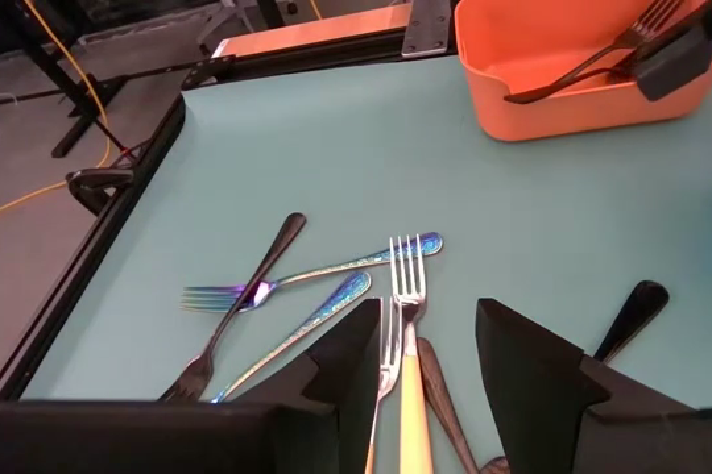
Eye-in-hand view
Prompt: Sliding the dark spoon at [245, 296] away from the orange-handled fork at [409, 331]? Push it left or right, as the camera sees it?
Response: left

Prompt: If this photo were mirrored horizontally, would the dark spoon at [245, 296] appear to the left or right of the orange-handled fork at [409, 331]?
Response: right

